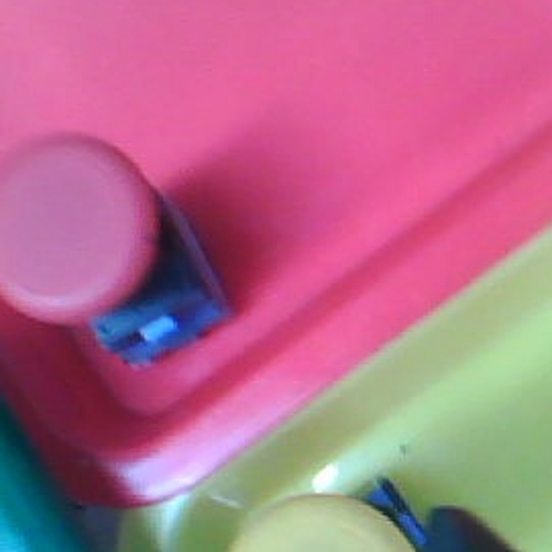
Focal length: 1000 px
Where would you grab the red button at [70, 210], its left or right side, to pull it in toward the middle of the image? Answer: right
If the two vertical halves of the frame changed places, would the part of the red tray at [373, 68] be found to the right of the centre line? Answer: no
Measuring x from the photo's centre, increasing to the left, is the red tray at [373, 68]'s horizontal error negative or positive? Answer: negative
